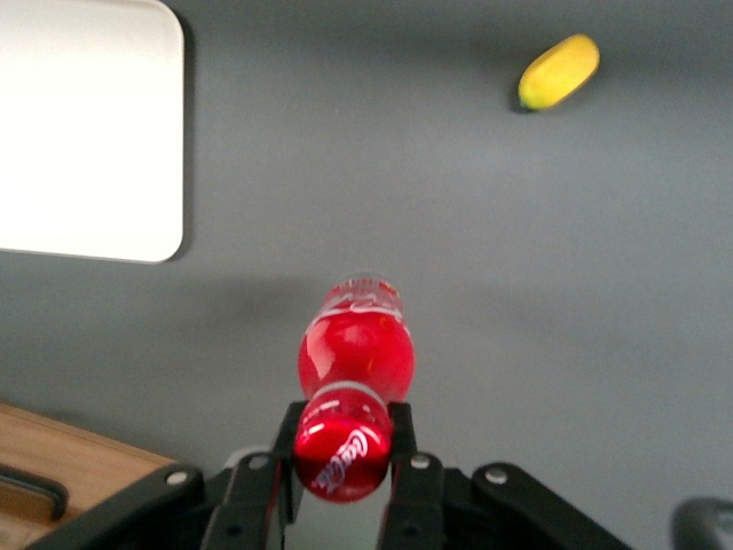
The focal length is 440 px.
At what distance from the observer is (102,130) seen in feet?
1.528

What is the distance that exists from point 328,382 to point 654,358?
550mm

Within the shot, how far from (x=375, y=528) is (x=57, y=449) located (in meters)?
0.399

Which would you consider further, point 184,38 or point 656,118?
point 656,118

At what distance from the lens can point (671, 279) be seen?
532 mm

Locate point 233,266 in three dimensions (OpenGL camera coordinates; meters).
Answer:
(-0.159, 0.010, -0.505)

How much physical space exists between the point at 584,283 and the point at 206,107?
47.5cm

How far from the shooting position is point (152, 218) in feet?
1.599

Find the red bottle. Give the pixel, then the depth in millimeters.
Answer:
(356, 367), 159 millimeters

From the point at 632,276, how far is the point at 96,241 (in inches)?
24.62

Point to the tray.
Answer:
[160,236]

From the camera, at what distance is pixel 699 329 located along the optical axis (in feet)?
1.798

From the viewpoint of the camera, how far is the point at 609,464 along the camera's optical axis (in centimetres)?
58.5

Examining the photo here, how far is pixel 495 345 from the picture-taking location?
0.540 metres

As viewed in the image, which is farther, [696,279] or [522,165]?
[696,279]

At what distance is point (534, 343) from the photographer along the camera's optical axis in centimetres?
54.2

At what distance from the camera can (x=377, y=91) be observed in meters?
0.470

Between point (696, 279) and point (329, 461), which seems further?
point (696, 279)

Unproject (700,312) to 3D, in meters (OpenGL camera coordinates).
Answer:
(0.408, -0.046, -0.543)
